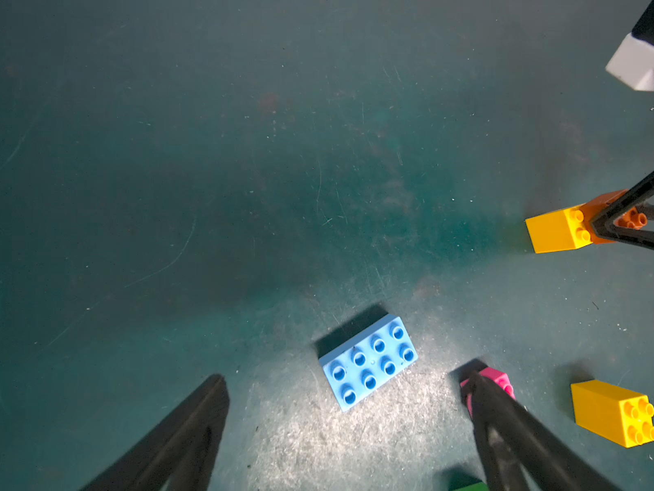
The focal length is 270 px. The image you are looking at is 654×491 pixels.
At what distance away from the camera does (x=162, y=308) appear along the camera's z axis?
18.5 cm

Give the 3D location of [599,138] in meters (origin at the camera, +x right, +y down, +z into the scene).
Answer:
(0.297, -0.109, 0.272)

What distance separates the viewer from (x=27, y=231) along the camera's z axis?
7.06 inches

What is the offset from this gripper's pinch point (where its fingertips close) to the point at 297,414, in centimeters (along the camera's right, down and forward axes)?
(-2.7, 5.9, 9.5)

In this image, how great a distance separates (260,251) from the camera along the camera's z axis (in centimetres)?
19.9

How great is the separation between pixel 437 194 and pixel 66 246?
262mm

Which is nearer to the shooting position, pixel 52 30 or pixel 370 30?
pixel 52 30

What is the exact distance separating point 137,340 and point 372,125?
220mm

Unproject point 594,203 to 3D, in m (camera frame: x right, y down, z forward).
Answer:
(0.212, -0.031, 0.199)

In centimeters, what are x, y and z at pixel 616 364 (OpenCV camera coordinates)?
(27.7, 10.7, 24.3)

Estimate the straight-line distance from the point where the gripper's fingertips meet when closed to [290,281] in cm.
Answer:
11.2

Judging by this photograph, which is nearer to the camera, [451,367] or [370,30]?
[451,367]

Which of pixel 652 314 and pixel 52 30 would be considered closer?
pixel 52 30

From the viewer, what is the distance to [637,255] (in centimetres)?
26.3

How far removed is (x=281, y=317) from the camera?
0.20m

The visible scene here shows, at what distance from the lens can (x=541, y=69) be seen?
269 mm

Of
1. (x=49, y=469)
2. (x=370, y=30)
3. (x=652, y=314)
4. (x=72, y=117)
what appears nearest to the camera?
(x=49, y=469)

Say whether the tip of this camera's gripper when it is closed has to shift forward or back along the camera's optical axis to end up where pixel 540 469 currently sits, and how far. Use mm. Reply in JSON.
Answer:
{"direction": "back", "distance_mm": 35}

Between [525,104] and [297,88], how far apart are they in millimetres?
228

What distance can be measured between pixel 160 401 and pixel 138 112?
0.584ft

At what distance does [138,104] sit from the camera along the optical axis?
0.20m

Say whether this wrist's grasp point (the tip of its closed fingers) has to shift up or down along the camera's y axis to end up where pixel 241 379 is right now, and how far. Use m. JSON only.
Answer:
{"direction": "down", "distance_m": 0.034}

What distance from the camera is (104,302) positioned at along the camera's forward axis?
0.18m

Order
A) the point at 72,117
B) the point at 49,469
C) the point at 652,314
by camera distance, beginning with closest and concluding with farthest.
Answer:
1. the point at 49,469
2. the point at 72,117
3. the point at 652,314

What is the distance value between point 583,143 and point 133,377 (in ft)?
1.43

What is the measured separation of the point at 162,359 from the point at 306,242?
0.373 ft

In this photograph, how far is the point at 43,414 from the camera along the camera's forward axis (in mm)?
170
